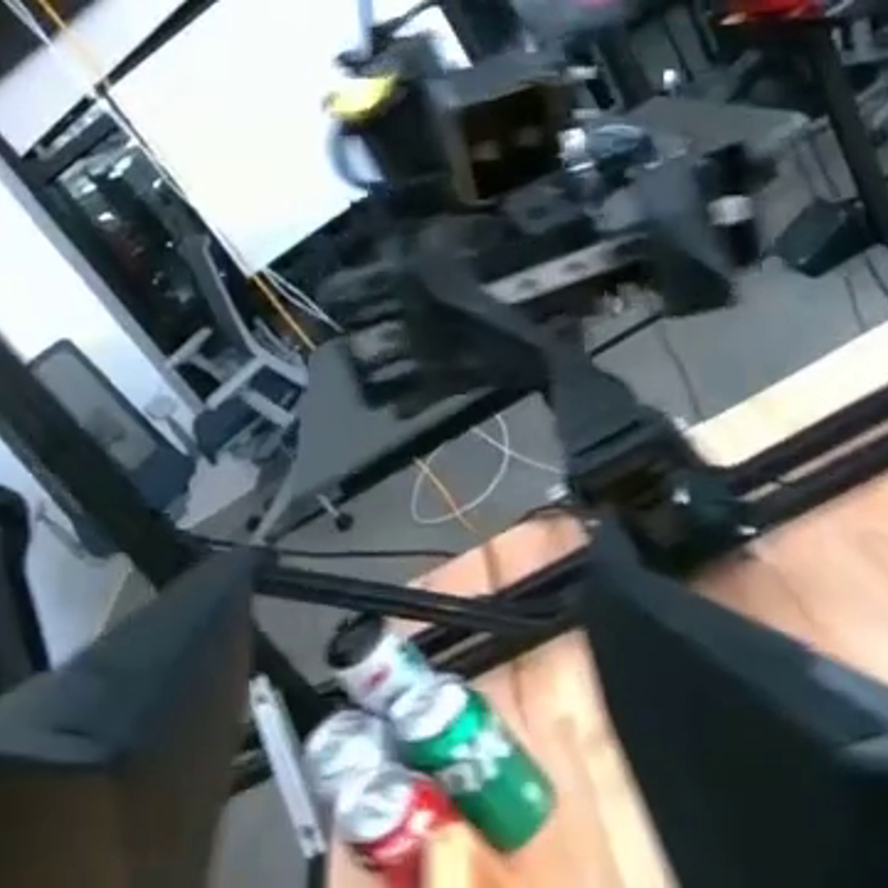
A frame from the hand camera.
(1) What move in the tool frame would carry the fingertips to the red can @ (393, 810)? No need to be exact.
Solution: Move the gripper 1 centimeter to the right, 32 centimeters down and 27 centimeters forward.
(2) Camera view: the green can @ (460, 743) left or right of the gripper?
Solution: Easy: right.
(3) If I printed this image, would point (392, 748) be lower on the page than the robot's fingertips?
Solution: Yes.
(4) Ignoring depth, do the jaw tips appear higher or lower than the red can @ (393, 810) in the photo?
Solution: The jaw tips are higher in the photo.
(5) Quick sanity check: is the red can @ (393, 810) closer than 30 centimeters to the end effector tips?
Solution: no
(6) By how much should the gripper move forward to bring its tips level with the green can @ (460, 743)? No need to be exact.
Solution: 31 centimeters along the approach axis.
